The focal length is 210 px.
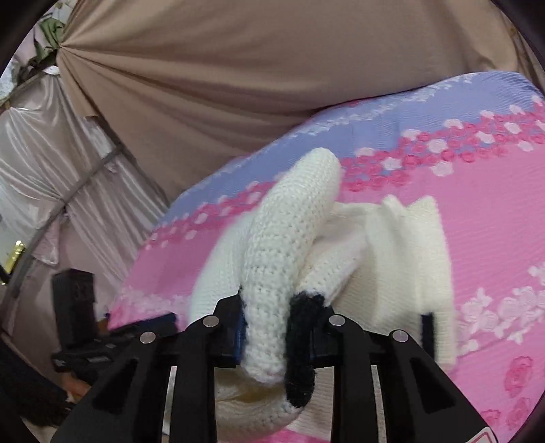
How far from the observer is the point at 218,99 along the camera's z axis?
570 mm

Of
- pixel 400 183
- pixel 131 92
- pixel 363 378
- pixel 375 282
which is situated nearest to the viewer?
pixel 363 378

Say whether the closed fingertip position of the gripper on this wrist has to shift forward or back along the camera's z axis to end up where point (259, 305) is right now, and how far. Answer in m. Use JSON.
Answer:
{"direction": "back", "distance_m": 0.038}

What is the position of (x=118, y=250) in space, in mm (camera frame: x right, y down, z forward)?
(-666, 90, 731)

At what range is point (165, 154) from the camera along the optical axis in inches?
30.87

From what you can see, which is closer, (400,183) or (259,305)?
(259,305)

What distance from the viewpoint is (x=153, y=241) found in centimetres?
77.8

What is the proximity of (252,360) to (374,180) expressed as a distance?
0.987 ft

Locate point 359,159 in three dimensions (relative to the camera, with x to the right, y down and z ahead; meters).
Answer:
(0.155, -0.124, 0.343)

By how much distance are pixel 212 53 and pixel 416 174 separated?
559 mm

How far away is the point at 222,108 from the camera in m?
0.605

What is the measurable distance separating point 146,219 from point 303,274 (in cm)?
100.2

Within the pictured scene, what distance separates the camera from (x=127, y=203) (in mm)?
813

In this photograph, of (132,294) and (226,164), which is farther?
(226,164)

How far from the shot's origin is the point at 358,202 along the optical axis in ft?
0.934

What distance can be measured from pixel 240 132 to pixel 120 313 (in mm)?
773

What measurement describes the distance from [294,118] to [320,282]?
25.14 inches

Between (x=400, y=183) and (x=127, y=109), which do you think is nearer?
(x=400, y=183)

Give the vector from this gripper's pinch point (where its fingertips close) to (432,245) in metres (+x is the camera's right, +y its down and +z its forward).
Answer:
(0.164, -0.019, 0.045)

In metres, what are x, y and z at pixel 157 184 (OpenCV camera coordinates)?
(-0.582, -0.228, 0.939)

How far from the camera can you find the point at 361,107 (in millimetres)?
446

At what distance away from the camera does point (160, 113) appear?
63.1 cm

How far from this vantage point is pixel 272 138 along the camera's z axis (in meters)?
0.689

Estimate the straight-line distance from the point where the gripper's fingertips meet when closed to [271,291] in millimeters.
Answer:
36

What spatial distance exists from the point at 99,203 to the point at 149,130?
384mm

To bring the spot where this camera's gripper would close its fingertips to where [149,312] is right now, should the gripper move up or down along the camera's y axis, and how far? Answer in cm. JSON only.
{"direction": "down", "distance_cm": 17.3}

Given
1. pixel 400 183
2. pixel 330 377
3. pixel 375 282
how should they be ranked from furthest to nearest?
pixel 400 183 → pixel 375 282 → pixel 330 377
